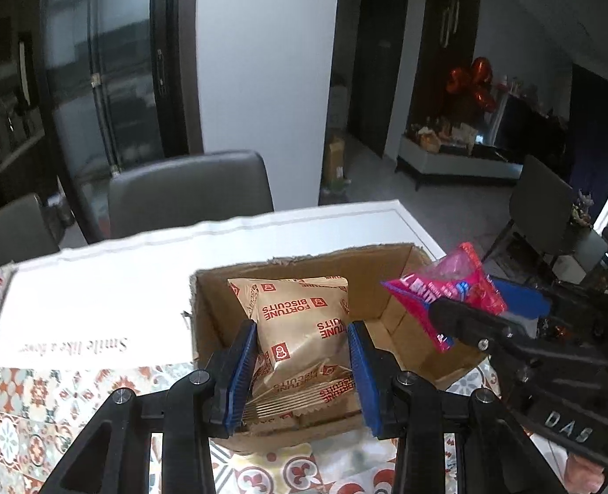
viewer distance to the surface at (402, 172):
247 centimeters
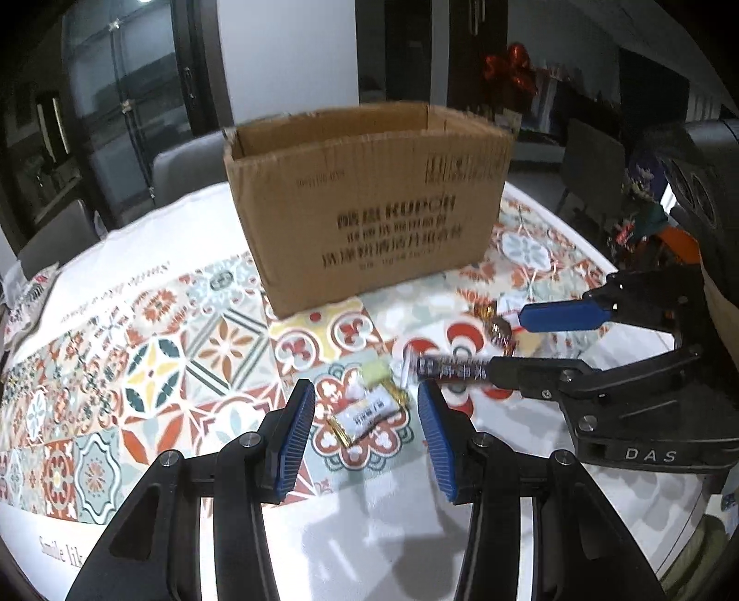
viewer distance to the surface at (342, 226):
21 centimeters
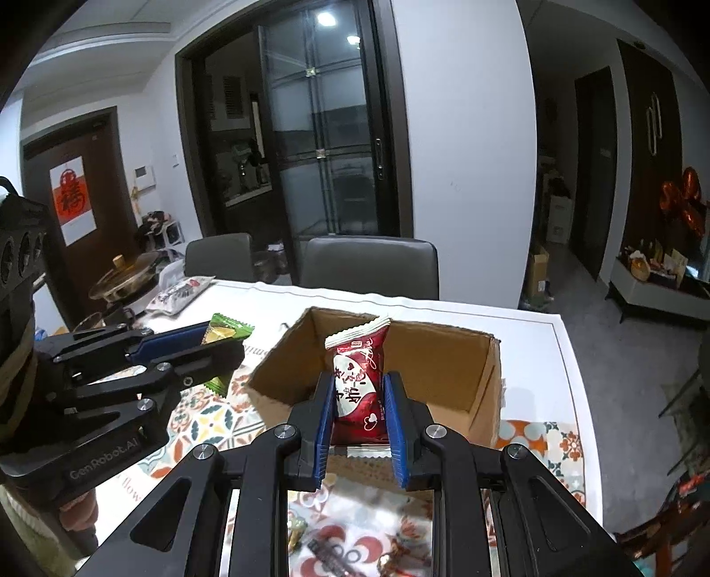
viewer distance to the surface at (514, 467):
6 centimeters
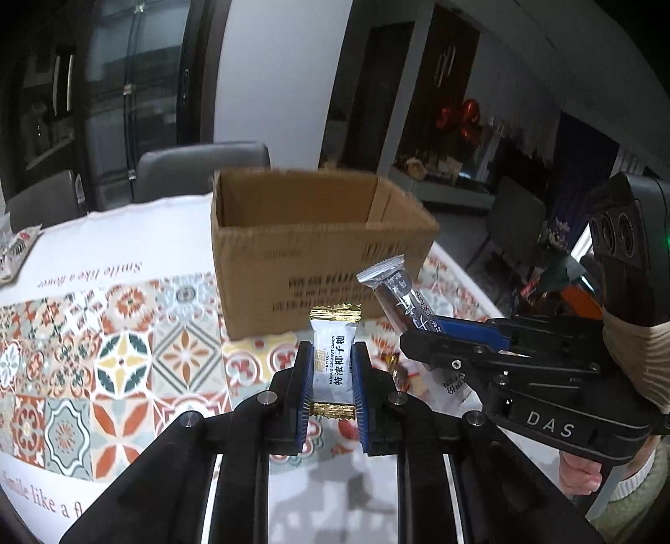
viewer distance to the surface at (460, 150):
234 centimeters
